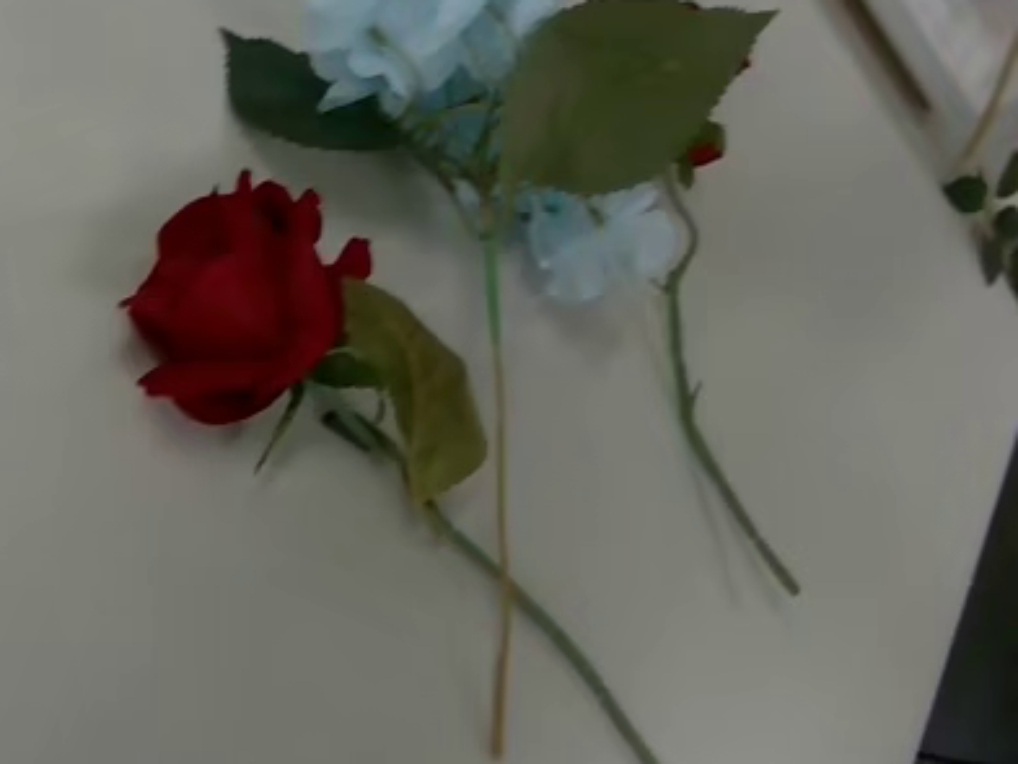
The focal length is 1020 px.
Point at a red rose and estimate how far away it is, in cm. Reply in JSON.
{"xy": [229, 306], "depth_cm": 31.1}
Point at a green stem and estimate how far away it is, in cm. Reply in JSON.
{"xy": [343, 423], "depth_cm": 38.6}
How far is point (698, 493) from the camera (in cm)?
49.6
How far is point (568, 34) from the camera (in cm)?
36.6
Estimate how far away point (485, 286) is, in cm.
45.5
